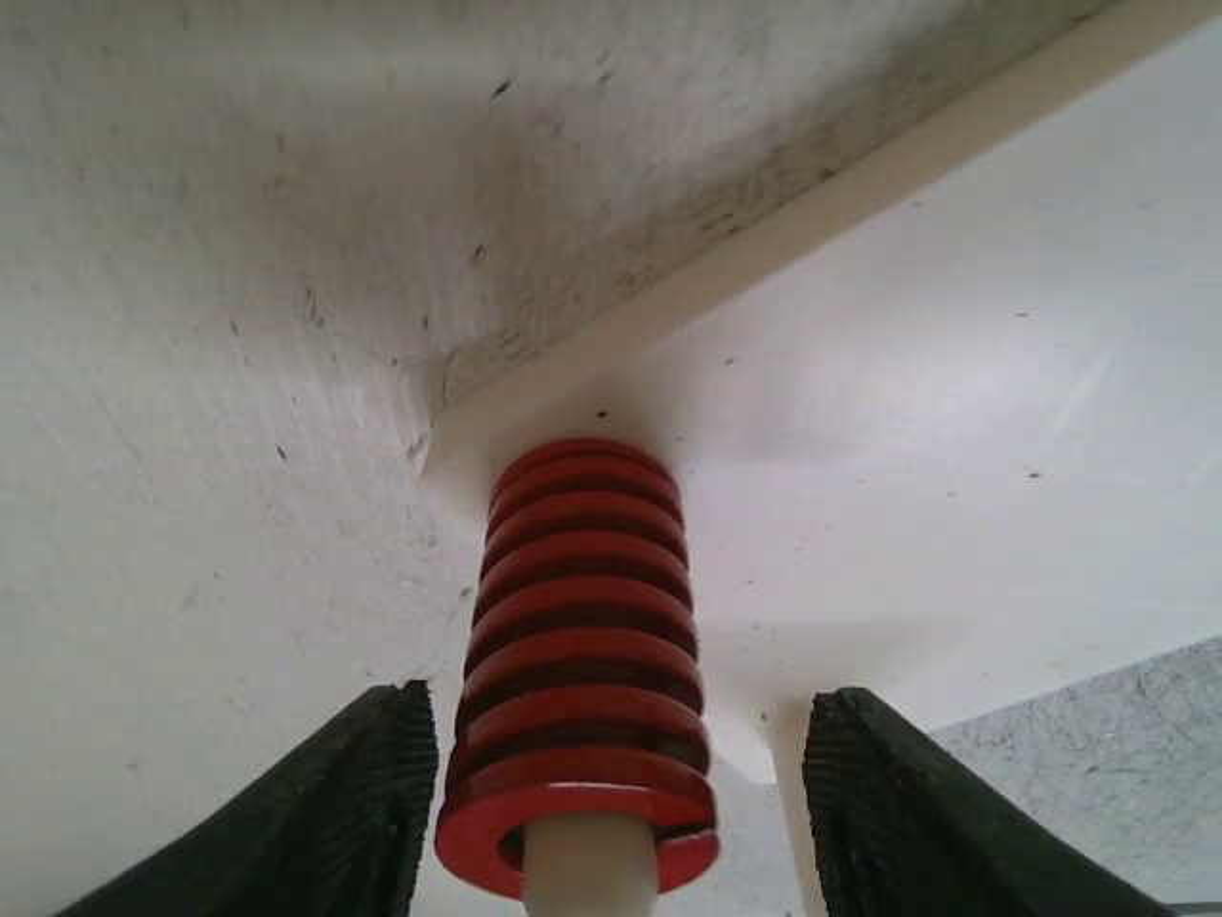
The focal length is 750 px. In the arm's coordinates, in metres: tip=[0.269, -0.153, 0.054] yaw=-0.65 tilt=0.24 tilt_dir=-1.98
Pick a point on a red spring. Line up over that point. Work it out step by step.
Red spring: pixel (583, 696)
Spot straight below the gripper: (613, 487)
Offset right in the image ≈ -0.005 m
Offset up in the image ≈ 0.020 m (as if seen from straight overhead; perspective puts the point's pixel below the landing spot)
Image right, in the arm's axes = (cos(yaw), sin(yaw)) = (cos(-0.65), sin(-0.65)) = (0.796, -0.605)
Image up, in the arm's axes = (-sin(yaw), cos(yaw)) = (0.605, 0.796)
Move = offset right × image right + offset up × image up = -0.005 × (0.796, -0.605) + 0.020 × (0.605, 0.796) = (0.008, 0.019) m
Goal = tip + move = (0.269, -0.153) + (0.008, 0.019) = (0.277, -0.134) m
Distance to move = √(0.008² + 0.019²) = 0.021 m
Already lined up (within 0.02 m)? 0.021 ≥ 0.02, so no
